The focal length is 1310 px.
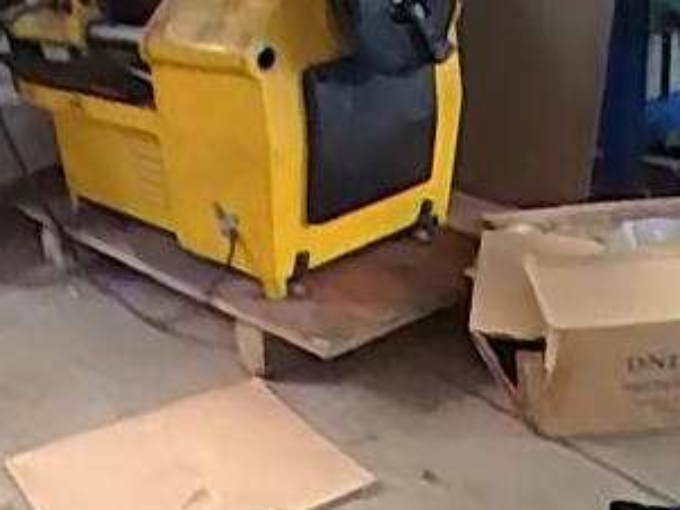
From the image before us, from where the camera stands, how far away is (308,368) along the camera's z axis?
4.815ft

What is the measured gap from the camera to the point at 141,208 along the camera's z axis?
174.1 centimetres

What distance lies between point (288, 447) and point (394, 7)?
50.8 centimetres

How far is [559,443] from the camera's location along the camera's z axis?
1.36 metres

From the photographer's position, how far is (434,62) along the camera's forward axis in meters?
1.52

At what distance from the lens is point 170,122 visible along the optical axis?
162.2cm

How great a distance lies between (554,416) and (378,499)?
0.22m

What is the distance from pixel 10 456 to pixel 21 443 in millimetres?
47

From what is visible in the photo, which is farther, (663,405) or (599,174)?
(599,174)

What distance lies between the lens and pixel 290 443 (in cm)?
141.2

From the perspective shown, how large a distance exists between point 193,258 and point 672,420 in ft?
2.04

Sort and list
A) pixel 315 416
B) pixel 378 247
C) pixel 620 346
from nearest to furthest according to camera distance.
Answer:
pixel 620 346
pixel 315 416
pixel 378 247

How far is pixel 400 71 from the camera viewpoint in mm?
1552

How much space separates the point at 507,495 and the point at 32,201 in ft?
2.99

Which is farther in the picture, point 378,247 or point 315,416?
point 378,247

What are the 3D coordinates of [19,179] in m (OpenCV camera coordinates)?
(-0.477, -0.113, 1.925)

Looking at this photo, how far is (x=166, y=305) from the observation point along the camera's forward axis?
67.35 inches

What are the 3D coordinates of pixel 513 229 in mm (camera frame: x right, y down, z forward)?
(215, -32, 1647)

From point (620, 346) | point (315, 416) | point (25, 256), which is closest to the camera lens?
point (620, 346)

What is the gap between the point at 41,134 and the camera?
6.204 ft

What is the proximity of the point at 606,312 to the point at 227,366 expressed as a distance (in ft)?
1.59

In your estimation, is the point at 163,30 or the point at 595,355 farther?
the point at 163,30

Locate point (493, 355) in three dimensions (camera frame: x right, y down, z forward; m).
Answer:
(0.157, 0.103, 1.363)
